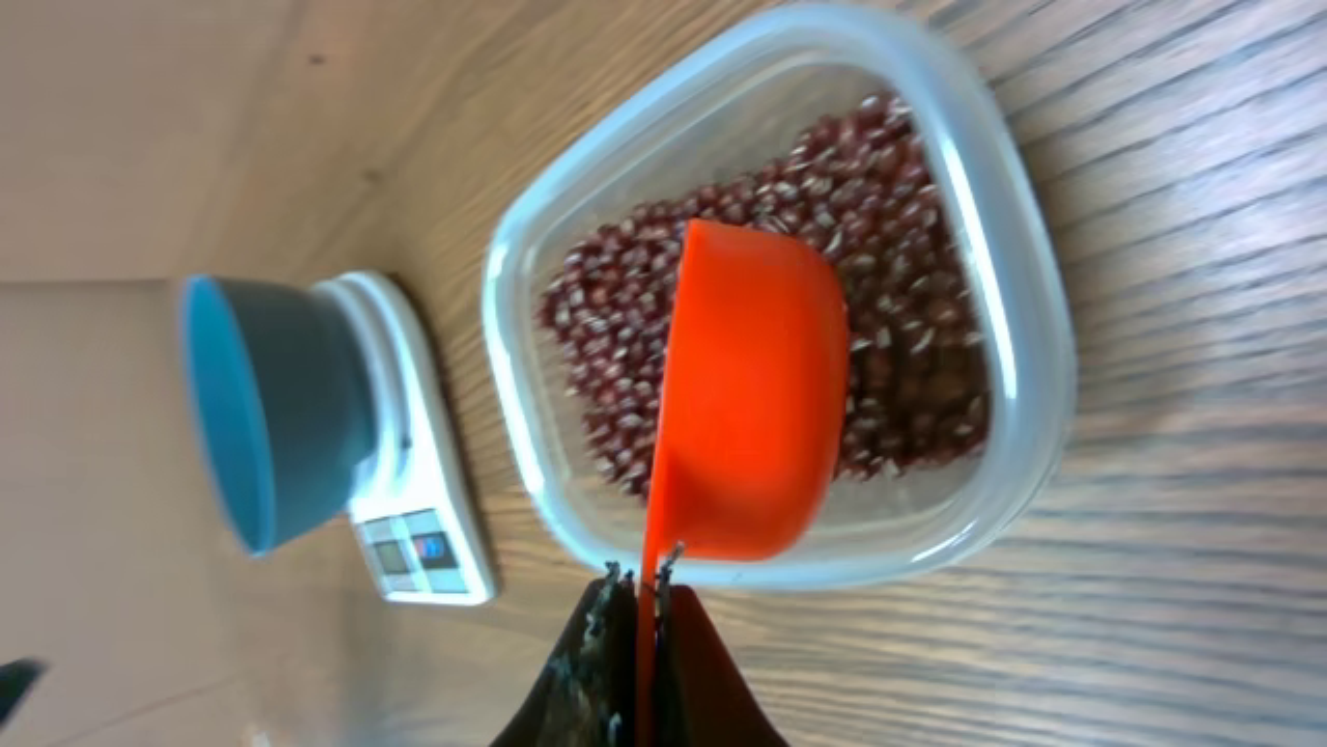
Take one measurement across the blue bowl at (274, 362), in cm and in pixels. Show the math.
Actual size ≈ 13.9 cm
Edges: (254, 282), (312, 528)
Size in pixels = √((312 - 254)² + (528 - 282)²) = 253 px
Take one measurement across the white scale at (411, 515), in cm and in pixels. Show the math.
Actual size ≈ 21.4 cm
Edges: (346, 274), (437, 602)
Size in pixels = √((437 - 346)² + (602 - 274)²) = 340 px
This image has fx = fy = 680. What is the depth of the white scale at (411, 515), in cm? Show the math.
Distance from the camera = focal length · actual size / size in pixels = 680 · 21.4 / 340 = 42.8 cm
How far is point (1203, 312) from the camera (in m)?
0.148
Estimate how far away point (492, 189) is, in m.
0.340
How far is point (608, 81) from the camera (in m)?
0.270
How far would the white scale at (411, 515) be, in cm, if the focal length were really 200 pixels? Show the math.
Distance from the camera = focal length · actual size / size in pixels = 200 · 21.4 / 340 = 12.6 cm
